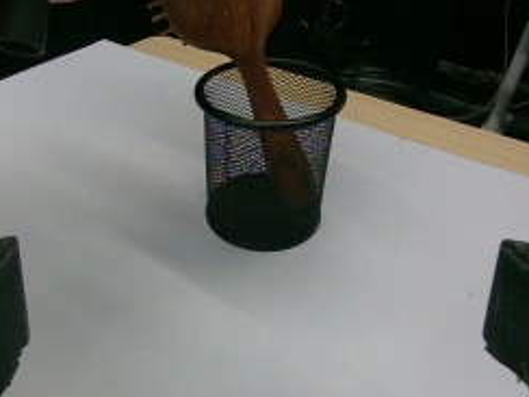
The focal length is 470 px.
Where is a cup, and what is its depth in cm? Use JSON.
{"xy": [261, 224], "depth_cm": 30.4}
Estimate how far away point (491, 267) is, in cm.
29.9
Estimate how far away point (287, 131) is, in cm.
25.6
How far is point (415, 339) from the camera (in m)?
0.260
